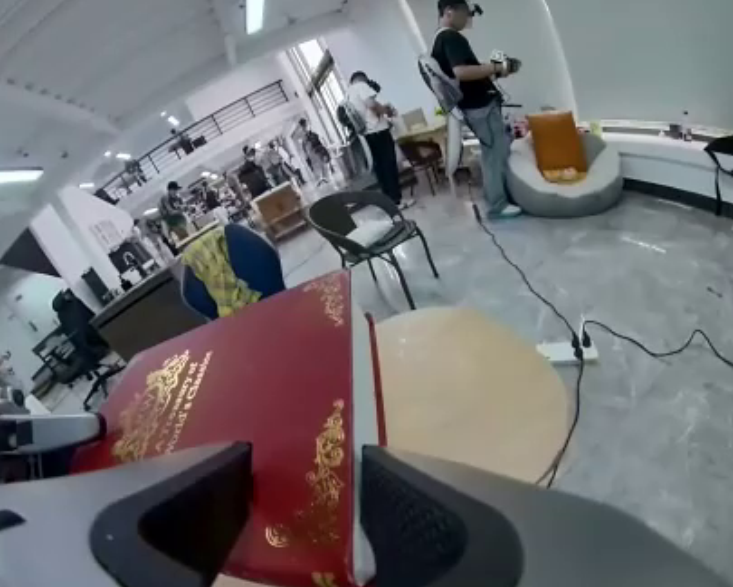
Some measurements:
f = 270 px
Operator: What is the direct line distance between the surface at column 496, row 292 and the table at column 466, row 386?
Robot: About 103.9 centimeters.
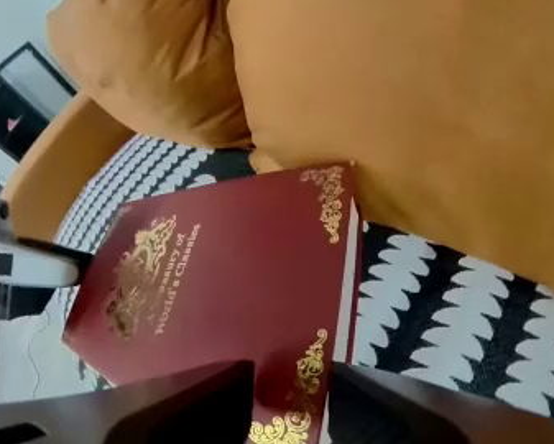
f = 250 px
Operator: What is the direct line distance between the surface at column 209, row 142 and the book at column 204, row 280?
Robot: About 25.8 centimeters.
